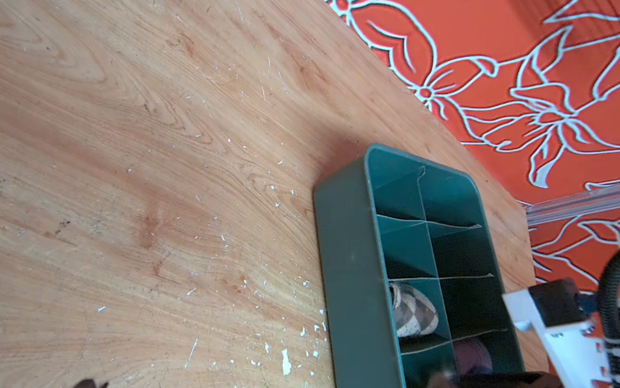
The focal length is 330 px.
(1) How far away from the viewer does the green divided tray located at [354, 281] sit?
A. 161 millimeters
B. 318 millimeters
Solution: B.
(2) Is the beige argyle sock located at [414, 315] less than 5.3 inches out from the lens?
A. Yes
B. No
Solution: B.
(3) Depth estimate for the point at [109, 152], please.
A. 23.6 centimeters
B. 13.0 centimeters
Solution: A.
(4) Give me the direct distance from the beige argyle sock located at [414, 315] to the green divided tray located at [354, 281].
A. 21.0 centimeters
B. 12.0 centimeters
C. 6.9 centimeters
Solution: C.
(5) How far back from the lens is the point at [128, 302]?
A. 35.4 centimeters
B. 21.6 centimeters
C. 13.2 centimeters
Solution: B.
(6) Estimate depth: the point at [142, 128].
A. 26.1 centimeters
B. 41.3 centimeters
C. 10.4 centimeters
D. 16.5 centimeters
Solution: A.
